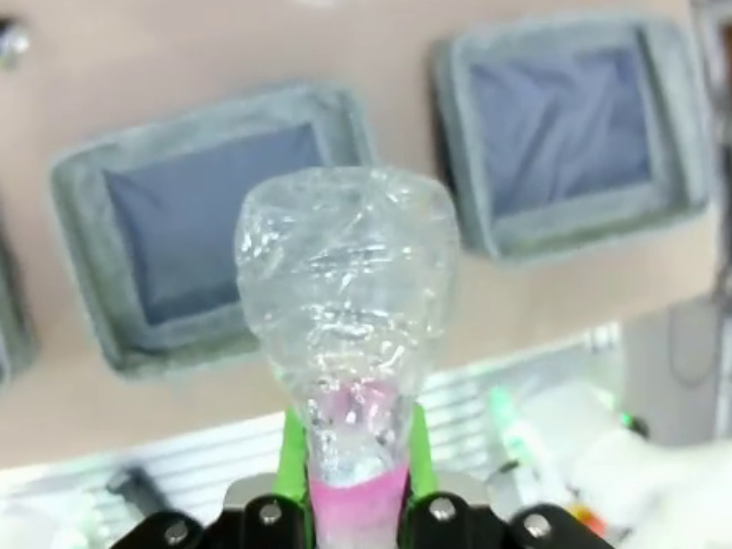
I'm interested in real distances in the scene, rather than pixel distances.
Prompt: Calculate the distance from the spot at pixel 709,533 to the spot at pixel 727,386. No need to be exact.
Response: 167 cm

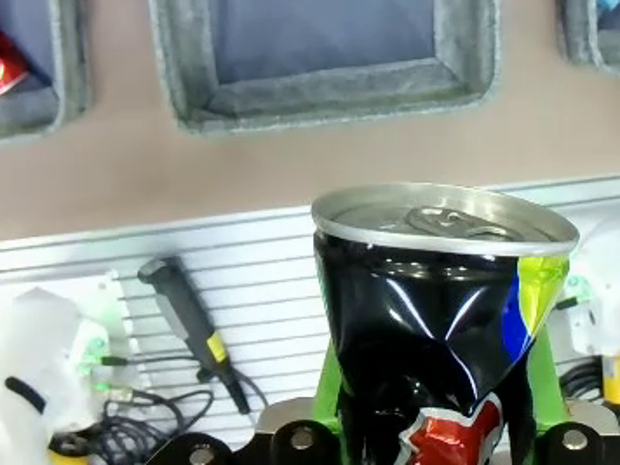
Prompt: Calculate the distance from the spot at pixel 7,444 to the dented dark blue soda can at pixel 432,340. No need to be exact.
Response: 61 cm

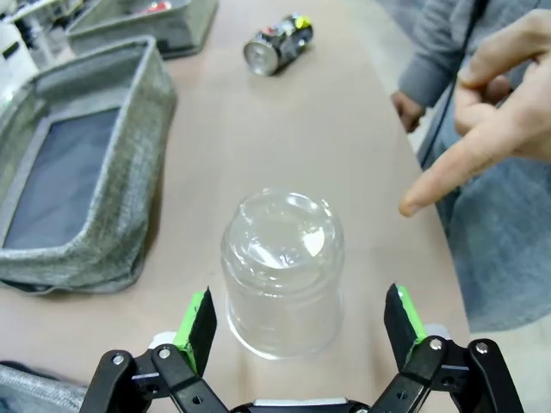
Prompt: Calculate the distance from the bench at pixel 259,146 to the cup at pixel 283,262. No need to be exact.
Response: 20 cm

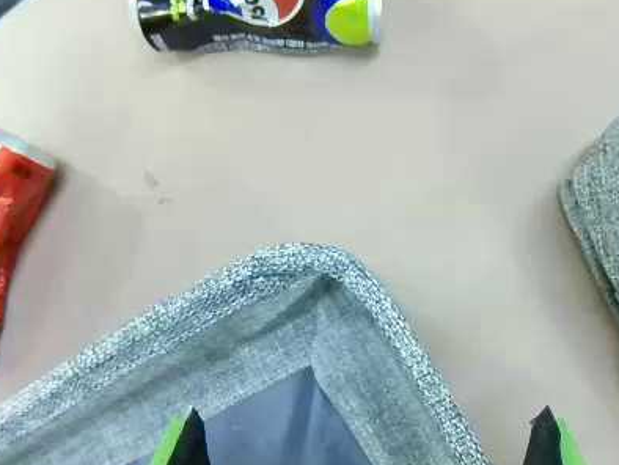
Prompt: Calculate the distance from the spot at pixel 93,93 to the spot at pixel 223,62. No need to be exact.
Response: 7 cm

